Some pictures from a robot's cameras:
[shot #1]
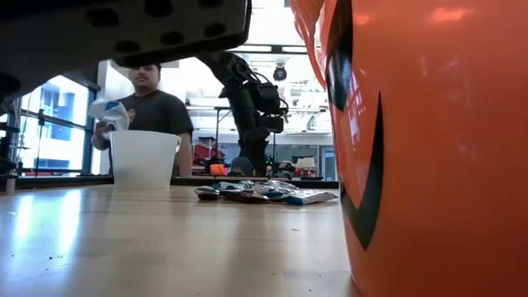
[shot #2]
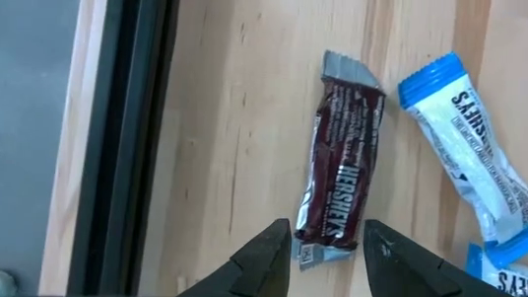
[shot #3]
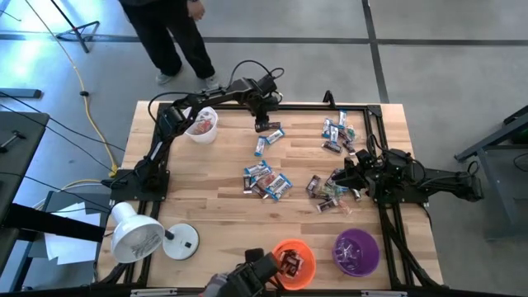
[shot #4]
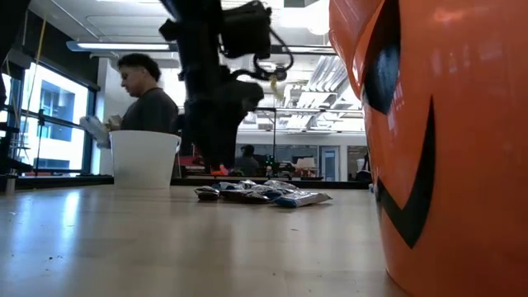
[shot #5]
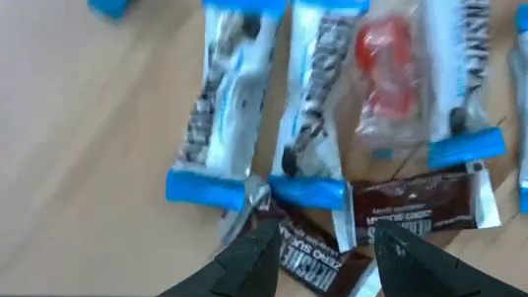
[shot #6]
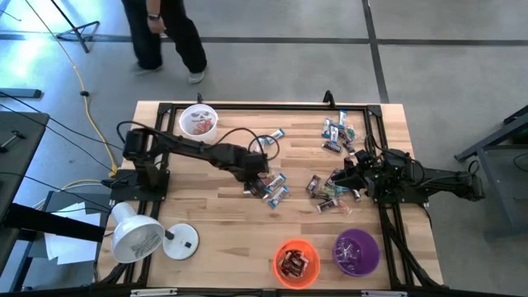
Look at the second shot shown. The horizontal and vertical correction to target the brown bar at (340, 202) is 0.6 cm right and 0.1 cm up.
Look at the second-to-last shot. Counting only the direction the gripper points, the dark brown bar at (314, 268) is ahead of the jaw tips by 1.9 cm.
